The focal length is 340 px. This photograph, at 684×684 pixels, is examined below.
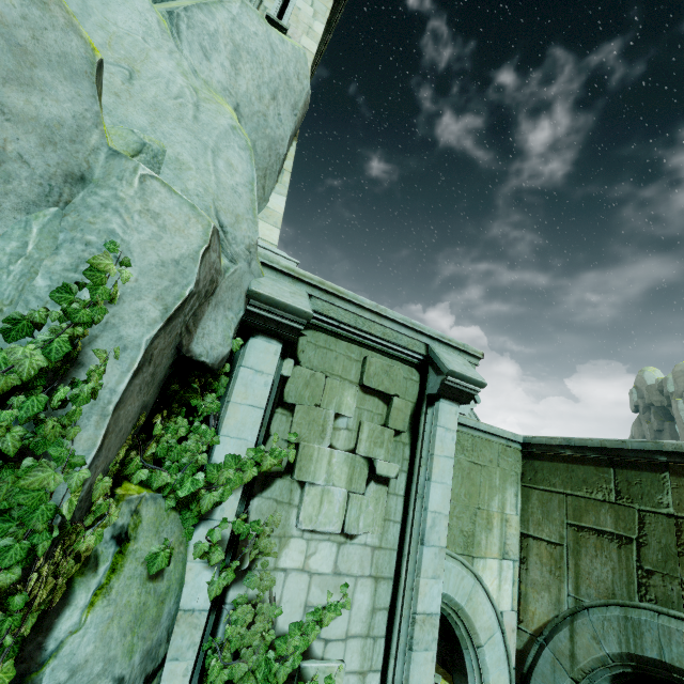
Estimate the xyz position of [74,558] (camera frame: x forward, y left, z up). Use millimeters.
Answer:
(2520, 1972, -1594)

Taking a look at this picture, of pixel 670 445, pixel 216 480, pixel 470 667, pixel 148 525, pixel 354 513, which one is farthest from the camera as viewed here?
pixel 470 667

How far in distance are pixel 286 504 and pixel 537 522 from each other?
5.45 m

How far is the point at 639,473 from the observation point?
5871 mm

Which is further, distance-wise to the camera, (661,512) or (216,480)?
(661,512)

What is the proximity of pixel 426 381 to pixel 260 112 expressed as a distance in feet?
17.4

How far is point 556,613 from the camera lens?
6.25 metres

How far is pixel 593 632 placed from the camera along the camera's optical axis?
560cm

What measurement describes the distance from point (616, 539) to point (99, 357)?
798cm

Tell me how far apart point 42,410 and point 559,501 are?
8.24 meters

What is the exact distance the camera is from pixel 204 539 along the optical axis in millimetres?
3982

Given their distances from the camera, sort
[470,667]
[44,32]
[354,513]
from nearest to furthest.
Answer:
1. [44,32]
2. [354,513]
3. [470,667]

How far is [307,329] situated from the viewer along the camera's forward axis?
5586mm

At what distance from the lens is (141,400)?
308cm

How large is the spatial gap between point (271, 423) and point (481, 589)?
204 inches

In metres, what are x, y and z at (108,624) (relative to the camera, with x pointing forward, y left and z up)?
(2.71, 1.85, -2.24)

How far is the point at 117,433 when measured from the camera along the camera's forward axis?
2.78 metres

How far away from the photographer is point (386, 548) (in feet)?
18.0

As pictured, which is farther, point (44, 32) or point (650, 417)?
point (650, 417)

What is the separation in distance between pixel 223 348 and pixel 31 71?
2694 millimetres

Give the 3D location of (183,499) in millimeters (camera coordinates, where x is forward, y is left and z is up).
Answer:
(3805, 1766, -1754)

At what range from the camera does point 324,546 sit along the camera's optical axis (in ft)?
16.5
